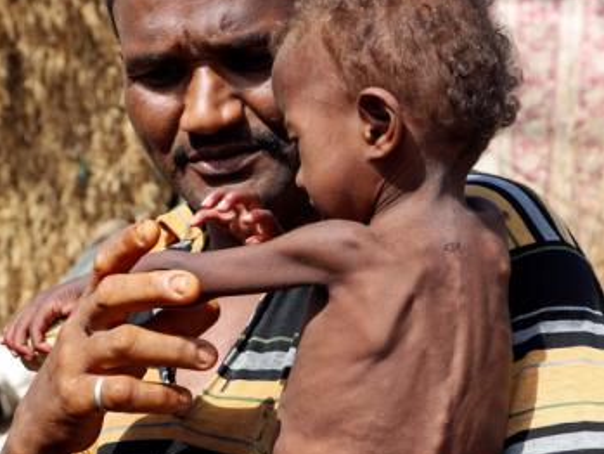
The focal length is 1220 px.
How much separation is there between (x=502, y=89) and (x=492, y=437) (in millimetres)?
447

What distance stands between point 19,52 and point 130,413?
955 centimetres

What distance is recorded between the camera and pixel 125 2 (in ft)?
5.97

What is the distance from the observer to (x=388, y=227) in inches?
57.4

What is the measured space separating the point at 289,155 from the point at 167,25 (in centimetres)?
26

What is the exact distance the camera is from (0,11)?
10.3 m

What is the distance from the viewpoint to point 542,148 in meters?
9.90

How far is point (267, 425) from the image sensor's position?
1.56m

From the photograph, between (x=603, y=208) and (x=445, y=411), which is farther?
(x=603, y=208)

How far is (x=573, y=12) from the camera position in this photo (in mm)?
9775

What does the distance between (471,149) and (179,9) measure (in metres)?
0.49

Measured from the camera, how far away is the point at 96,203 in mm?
10869

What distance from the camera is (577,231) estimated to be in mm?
8100

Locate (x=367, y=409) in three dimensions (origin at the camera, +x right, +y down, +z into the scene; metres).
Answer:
(0.07, 0.21, 1.38)

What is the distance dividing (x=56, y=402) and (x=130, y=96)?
1.94ft

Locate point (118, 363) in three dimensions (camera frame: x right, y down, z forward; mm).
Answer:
(-208, 155, 1406)

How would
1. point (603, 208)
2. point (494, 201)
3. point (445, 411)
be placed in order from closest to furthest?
point (445, 411) < point (494, 201) < point (603, 208)

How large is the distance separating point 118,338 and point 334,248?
0.88ft

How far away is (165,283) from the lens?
1.40 m

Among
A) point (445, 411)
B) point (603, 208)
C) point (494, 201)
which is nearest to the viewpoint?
point (445, 411)

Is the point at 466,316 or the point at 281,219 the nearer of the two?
the point at 466,316

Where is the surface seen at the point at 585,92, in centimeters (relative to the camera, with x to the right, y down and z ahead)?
(232, -110, 981)

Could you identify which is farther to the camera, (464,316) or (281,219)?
(281,219)
